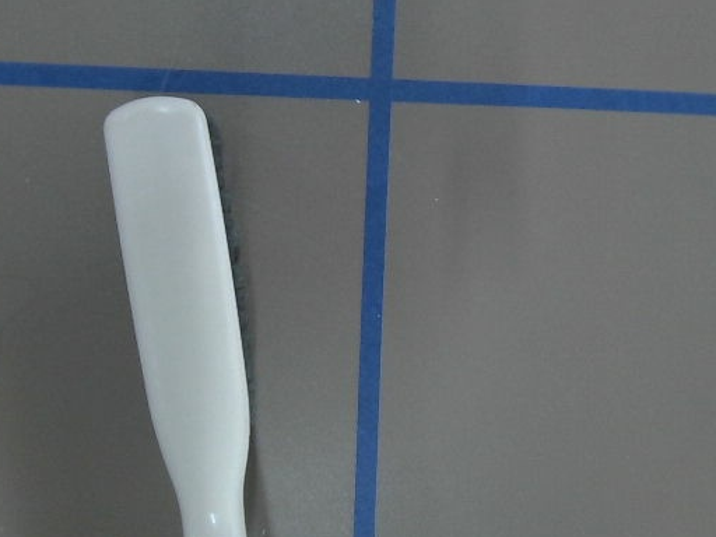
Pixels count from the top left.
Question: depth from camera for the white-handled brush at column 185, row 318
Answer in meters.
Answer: 0.273 meters

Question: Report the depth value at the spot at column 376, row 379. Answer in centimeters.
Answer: 30.5 centimeters

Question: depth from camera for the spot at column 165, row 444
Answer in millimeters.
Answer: 274 millimeters

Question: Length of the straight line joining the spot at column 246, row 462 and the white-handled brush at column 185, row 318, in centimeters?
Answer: 7.2 centimeters

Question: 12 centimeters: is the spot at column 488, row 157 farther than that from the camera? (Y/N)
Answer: Y

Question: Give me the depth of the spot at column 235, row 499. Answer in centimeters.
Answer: 28.2 centimeters

